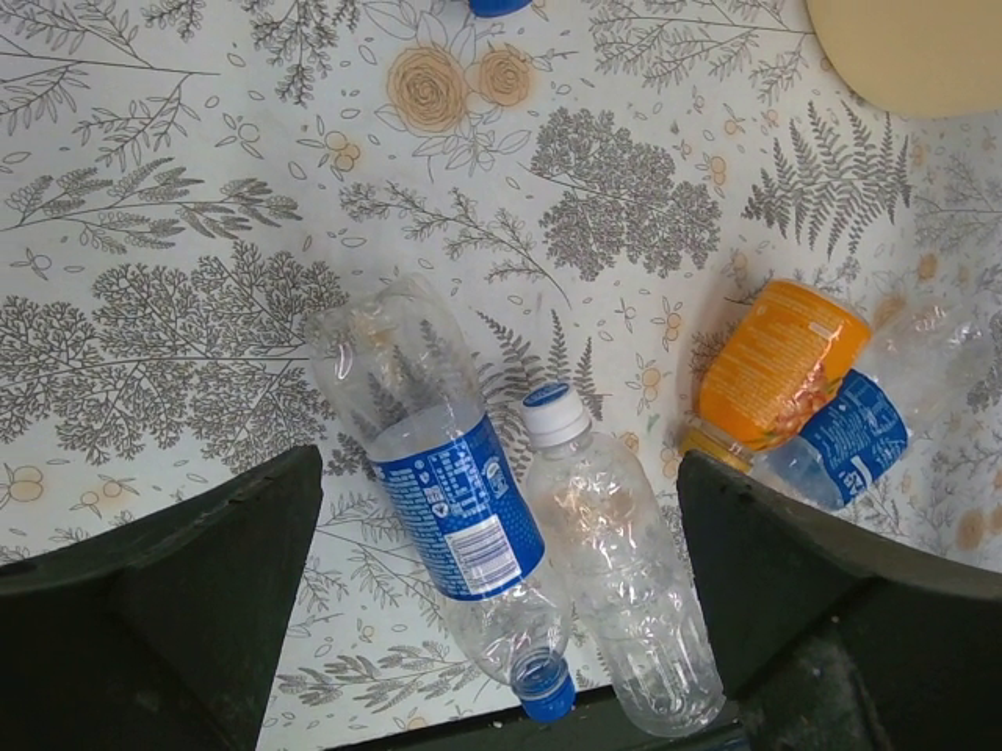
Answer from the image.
With x increasing to the right across the image, is the x-coordinate of the blue-labelled bottle located at [395, 371] greater than that of the blue cap located at [555, 704]? no
Suppose the robot spins its wrist half a turn around the camera's viewing axis. Would the white cap located at [555, 415] then appear left or right of the blue-labelled bottle located at [395, 371]? left
